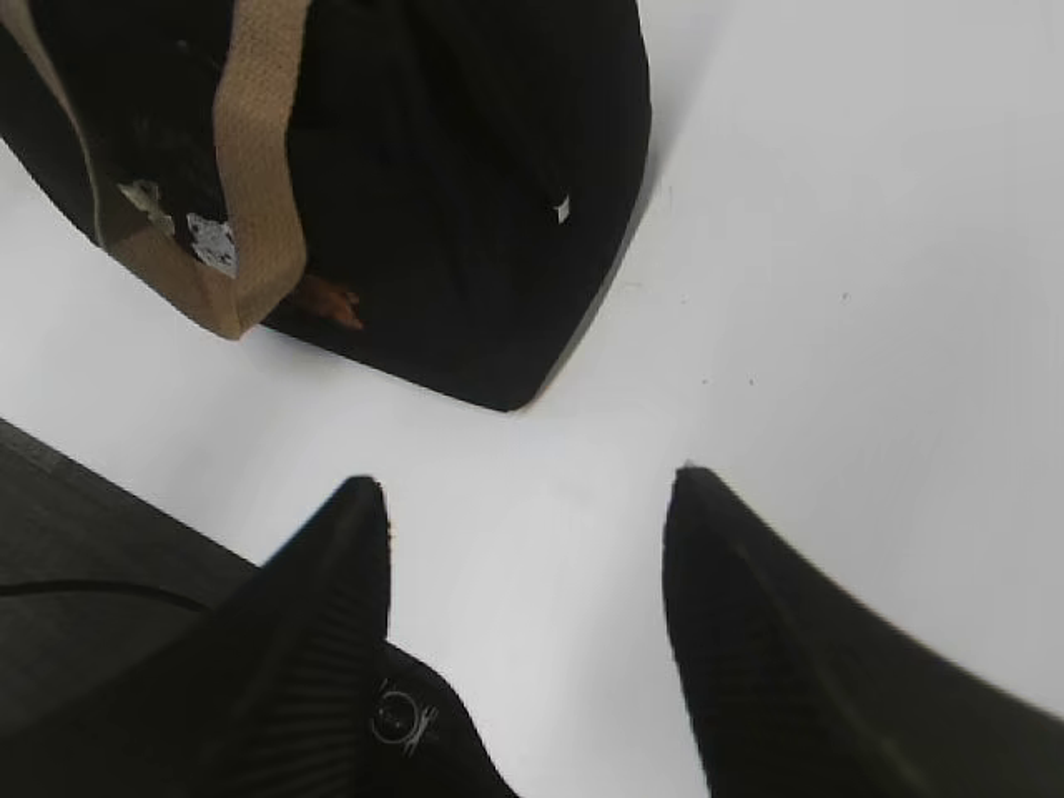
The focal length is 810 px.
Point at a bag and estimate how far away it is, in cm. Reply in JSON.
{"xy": [393, 182], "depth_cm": 23.3}
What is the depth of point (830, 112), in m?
0.395
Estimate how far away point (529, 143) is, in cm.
28.8
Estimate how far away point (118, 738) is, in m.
0.061
